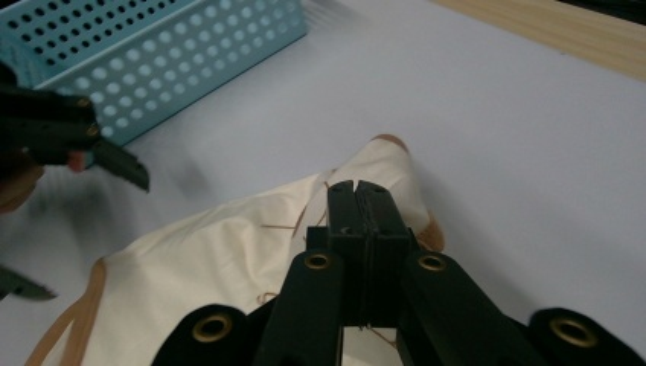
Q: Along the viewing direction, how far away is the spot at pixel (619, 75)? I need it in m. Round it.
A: 0.25 metres
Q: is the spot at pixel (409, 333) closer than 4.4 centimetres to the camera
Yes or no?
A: no
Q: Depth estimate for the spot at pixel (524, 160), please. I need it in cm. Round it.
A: 22 centimetres
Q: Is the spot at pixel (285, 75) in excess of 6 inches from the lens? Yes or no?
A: yes
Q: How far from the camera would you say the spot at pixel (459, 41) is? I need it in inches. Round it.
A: 12 inches
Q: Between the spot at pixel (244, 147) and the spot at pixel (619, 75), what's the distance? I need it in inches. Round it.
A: 12 inches
